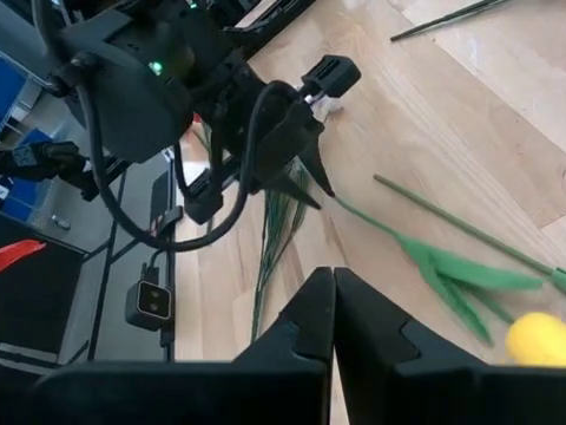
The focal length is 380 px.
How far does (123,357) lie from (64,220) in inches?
82.10

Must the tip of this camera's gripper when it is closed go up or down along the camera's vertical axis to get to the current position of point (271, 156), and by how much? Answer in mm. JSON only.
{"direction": "up", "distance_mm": 59}

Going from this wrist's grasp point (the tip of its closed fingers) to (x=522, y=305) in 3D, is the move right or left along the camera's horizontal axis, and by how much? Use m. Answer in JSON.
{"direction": "right", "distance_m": 0.143}

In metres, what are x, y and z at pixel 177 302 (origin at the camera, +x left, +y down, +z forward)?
(0.131, 0.112, 0.479)

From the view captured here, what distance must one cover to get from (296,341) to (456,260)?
25.8 centimetres

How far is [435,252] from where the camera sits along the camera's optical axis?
0.981 ft

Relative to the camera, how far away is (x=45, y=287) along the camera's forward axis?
8.644 ft

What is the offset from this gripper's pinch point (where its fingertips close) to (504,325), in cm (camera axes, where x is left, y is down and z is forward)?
(-13.1, 5.5, 13.6)

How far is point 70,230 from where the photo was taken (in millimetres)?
3492

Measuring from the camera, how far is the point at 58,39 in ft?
0.696

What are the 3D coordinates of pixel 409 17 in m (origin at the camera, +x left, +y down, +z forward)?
(-0.158, -0.243, 0.467)

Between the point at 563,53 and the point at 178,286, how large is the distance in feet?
1.552

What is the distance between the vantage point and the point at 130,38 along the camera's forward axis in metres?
0.224

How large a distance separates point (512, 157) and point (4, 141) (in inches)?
179.03

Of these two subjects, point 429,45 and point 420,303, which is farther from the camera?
point 429,45

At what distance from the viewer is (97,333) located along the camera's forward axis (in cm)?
232.2

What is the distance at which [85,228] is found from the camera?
3318 millimetres

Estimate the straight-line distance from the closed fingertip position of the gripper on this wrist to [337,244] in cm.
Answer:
26.0

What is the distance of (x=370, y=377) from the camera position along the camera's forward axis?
6.7 cm

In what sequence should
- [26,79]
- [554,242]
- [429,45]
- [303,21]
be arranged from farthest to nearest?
[26,79], [303,21], [429,45], [554,242]

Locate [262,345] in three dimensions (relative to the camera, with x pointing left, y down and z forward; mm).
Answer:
(3, 22, 62)

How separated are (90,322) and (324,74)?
2.589 m

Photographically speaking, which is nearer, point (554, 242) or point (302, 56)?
point (554, 242)

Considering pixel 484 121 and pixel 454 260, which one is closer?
pixel 454 260

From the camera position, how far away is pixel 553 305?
23.2cm

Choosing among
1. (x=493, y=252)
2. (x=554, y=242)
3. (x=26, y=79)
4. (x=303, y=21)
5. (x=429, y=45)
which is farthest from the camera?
(x=26, y=79)

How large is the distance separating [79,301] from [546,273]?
9.733 ft
